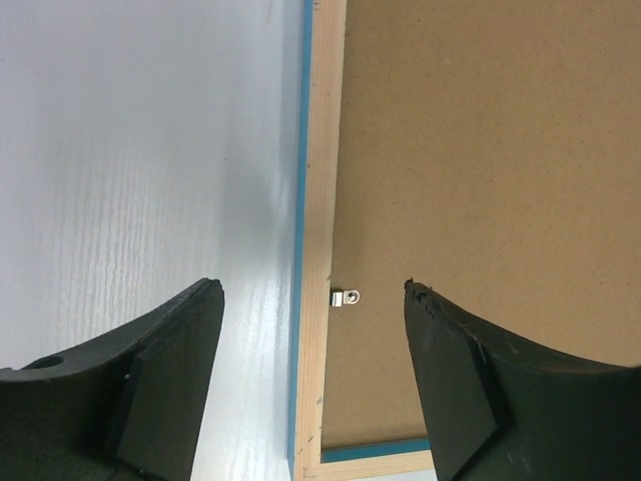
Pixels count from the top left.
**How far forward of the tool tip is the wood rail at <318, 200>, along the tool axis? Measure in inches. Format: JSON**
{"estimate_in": 2.4}

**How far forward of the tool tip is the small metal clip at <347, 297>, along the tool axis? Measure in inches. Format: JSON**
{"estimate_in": 1.3}

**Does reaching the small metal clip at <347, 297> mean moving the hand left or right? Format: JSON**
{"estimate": "right"}

